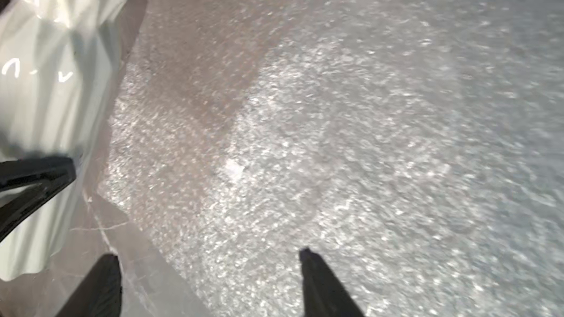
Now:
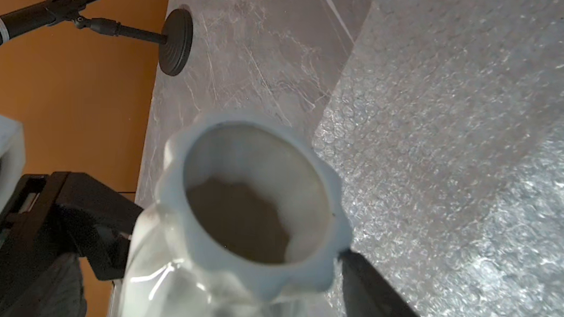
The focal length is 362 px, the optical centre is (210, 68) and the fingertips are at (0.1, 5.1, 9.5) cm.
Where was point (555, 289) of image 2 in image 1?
[268, 169]
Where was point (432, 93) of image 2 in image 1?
[202, 41]
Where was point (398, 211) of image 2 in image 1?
[183, 139]
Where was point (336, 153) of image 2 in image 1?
[139, 102]
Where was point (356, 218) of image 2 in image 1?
[156, 152]
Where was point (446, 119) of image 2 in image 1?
[210, 61]
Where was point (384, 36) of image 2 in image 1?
out of view
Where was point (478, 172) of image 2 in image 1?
[229, 98]
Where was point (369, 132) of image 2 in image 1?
[163, 80]
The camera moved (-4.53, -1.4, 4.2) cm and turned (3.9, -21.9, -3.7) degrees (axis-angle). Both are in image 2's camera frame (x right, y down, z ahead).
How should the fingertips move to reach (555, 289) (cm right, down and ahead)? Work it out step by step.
Match in image 1: (268, 169)
Lens distortion: small
Without the rotation = (268, 169) rotated by (-3.9, 21.9, 3.7) degrees = (422, 223)
Parallax in x = 422 − 555 = -133 px
Pixels from centre = 422 − 210 = 212 px
Depth = (focal length × move right − pixels from centre × move ahead) ÷ parallax = (362 × (-4.53) − 212 × 4.2) ÷ (-133) = (-1639.86 − 890.4) ÷ (-133) = -2530.26 ÷ (-133) = 19.0 cm
Right of the camera ≈ 18.2 cm
Down from the camera ≈ 10.9 cm
From the fingertips = (right, down, depth) − fingertips = (18.2, 10.9, 19.0) − (0.1, 5.1, 9.5) = (18.1, 5.8, 9.5) cm
Would closing now pinch that exact spot? no
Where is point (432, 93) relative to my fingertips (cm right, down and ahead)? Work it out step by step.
Match in image 1: (202, 41)
Lens distortion: small
Without the rotation = (202, 41) rotated by (-3.9, 21.9, 3.7) degrees = (347, 69)
Parallax in x = 347 − 432 = -85 px
Pixels from centre = 347 − 210 = 137 px
Depth = (focal length × move right − pixels from centre × move ahead) ÷ parallax = (362 × (-4.53) − 137 × 4.2) ÷ (-85) = (-1639.86 − 575.4) ÷ (-85) = -2215.26 ÷ (-85) = 26.1 cm
Right of the camera = (x − centre x) × depth ÷ focal length = (432 − 210) × 26.1 ÷ 362 = 16.0 cm
Down from the camera = (y − centre y) × depth ÷ focal length = (93 − 68) × 26.1 ÷ 362 = 1.8 cm
From the fingertips = (right, down, depth) − fingertips = (16.0, 1.8, 26.1) − (0.1, 5.1, 9.5) = (15.9, -3.3, 16.6) cm
Would closing now pinch that exact spot? no
